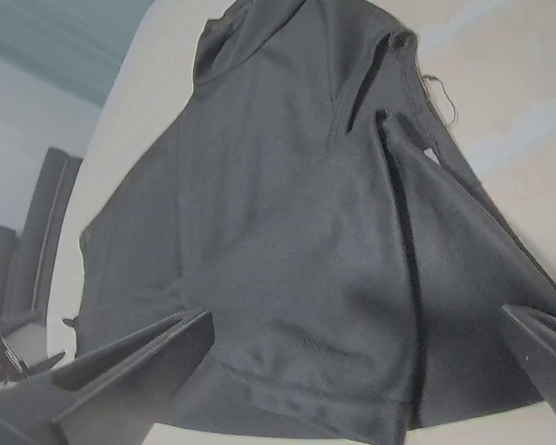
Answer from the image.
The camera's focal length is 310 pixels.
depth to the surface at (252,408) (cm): 16.4
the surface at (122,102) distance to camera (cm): 71.6
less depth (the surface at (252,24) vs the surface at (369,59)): surface at (369,59)
